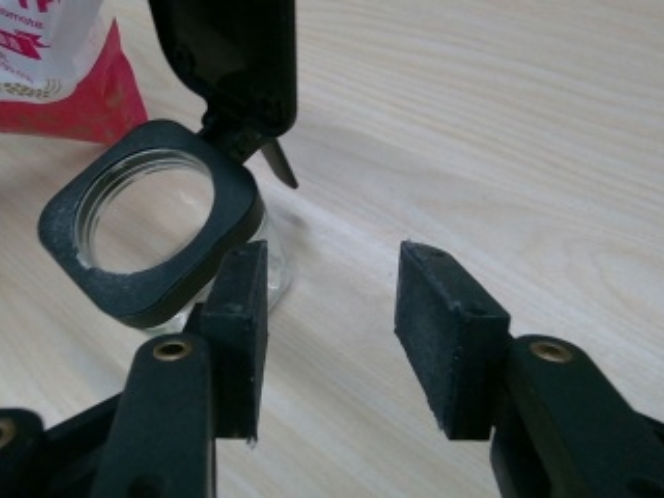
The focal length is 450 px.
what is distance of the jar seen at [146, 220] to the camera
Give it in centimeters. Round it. 26 centimetres.
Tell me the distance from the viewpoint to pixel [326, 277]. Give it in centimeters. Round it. 24 centimetres.
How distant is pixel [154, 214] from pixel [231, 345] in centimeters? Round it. 22 centimetres.
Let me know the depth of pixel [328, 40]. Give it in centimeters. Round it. 32 centimetres.
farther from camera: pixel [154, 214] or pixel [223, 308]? Pixel [154, 214].
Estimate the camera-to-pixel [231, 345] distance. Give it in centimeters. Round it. 7 centimetres.
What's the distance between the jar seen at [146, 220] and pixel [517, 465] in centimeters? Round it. 24 centimetres.
